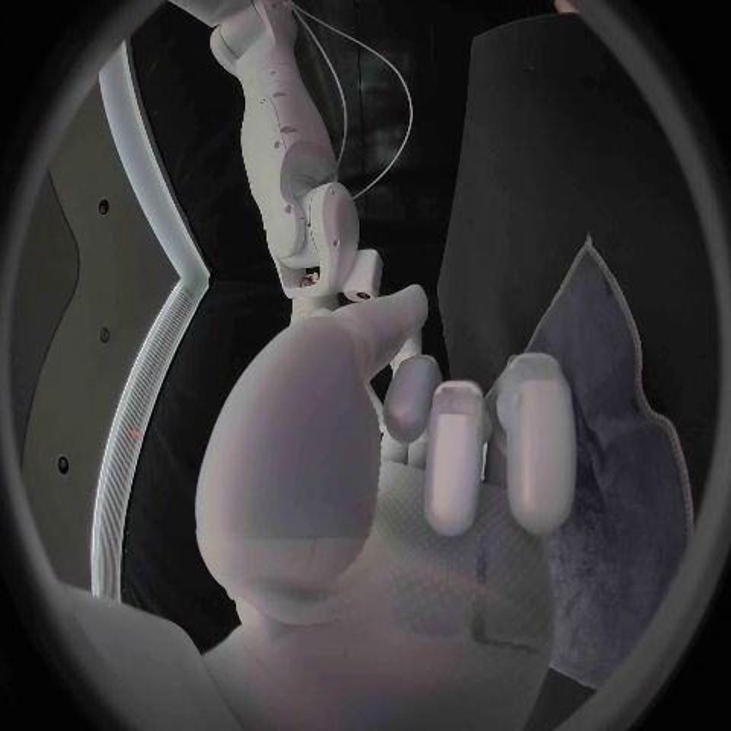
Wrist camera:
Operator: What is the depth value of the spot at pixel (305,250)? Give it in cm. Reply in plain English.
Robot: Seen from the camera, the spot at pixel (305,250) lies at a depth of 17.4 cm.
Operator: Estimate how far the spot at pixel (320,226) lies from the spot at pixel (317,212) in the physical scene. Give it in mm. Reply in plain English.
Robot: Measured in 3D, the distance from the spot at pixel (317,212) to the spot at pixel (320,226) is 10 mm.
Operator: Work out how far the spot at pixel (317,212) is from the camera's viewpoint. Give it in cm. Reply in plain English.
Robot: The camera is separated from the spot at pixel (317,212) by 15.0 cm.
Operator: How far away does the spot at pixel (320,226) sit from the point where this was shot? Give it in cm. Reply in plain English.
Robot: Measured from the camera, the spot at pixel (320,226) is 15.3 cm away.
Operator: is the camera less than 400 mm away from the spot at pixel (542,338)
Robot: Yep.
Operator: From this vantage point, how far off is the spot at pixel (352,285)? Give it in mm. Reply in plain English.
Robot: The spot at pixel (352,285) has a depth from the camera of 201 mm.
